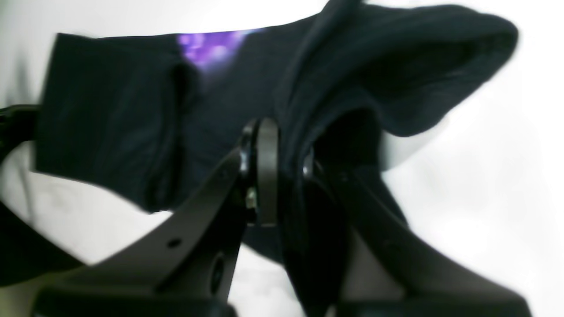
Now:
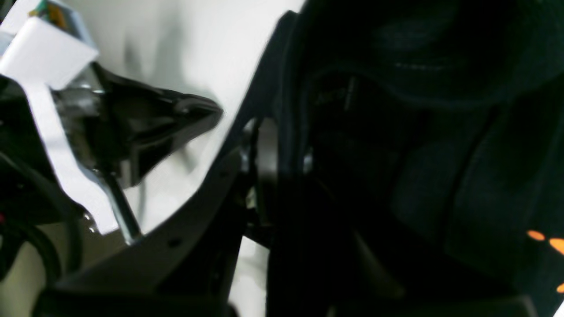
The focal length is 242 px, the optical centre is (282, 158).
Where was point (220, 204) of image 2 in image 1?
on the gripper
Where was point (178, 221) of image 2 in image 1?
on the gripper
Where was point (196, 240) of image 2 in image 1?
on the gripper
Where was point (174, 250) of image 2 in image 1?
on the gripper
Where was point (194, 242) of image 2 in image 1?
on the gripper
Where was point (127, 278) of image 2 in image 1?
on the gripper
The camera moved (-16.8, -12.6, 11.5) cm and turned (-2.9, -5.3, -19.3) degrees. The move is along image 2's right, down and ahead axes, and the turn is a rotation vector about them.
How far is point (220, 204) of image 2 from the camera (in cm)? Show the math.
Same point in image 1: it moves with the camera, so can't triangulate
Depth by eye ≈ 7.1 cm
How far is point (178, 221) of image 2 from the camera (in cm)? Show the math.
Same point in image 1: it moves with the camera, so can't triangulate
Depth by eye ≈ 6.4 cm
